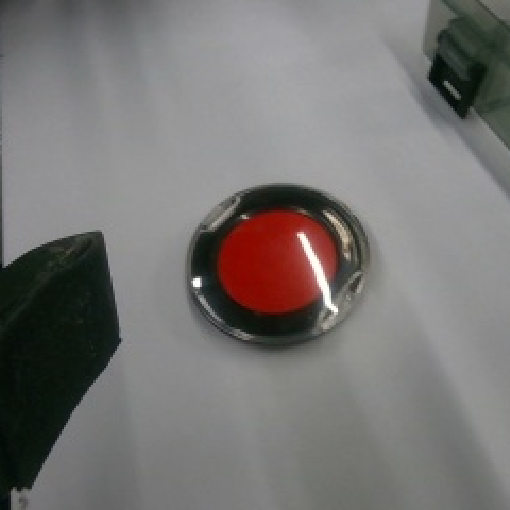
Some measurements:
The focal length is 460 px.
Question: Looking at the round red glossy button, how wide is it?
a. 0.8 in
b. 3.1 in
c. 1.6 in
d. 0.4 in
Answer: c. 1.6 in

